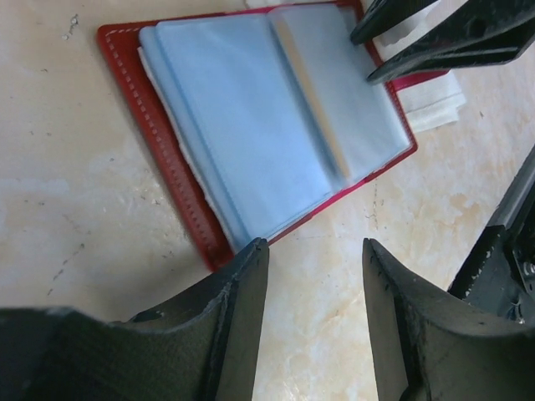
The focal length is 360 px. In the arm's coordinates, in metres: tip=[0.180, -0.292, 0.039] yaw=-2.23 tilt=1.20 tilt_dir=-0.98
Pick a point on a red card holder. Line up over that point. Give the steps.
Red card holder: at (117, 37)
Where the gripper would land: (274, 251)
Gap right in the image ≈ -0.078 m
Gap up in the image ≈ 0.074 m
Image right, in the arm's axes = (cos(yaw), sin(yaw)) = (cos(-2.23), sin(-2.23)) = (-0.612, -0.790)
Image up, in the arm's axes = (-sin(yaw), cos(yaw)) = (0.790, -0.612)
Move = gap right × image right + gap up × image up = -0.078 × (-0.612, -0.790) + 0.074 × (0.790, -0.612) = (0.106, 0.016) m
Goal = tip + move = (0.180, -0.292) + (0.106, 0.016) = (0.286, -0.276) m
Length of the move = √(0.106² + 0.016²) = 0.107 m
Already lined up (within 0.02 m)? 0.107 ≥ 0.02, so no
